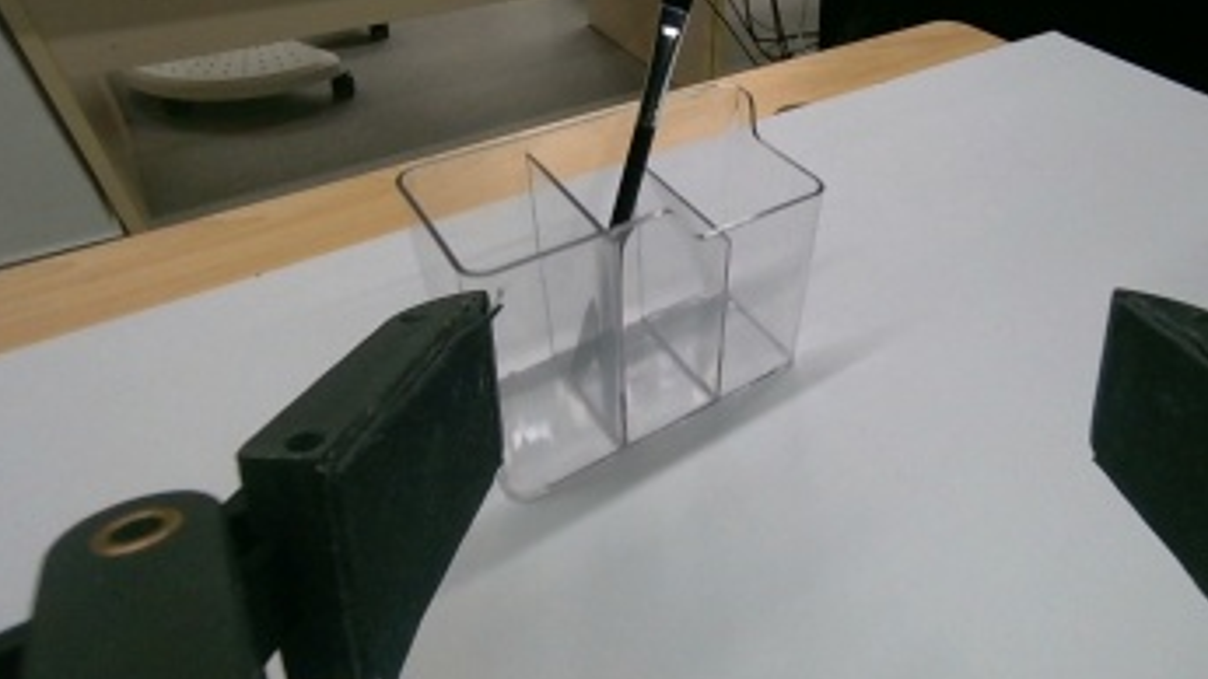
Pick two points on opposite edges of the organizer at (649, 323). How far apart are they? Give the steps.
Real size ≈ 11.5 cm
Edge pixels: (583, 119), (691, 415)
Size in pixels = √((691 − 583)² + (415 − 119)²) = 315 px
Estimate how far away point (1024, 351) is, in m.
0.33
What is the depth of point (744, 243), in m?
0.25
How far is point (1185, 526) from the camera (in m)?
0.08
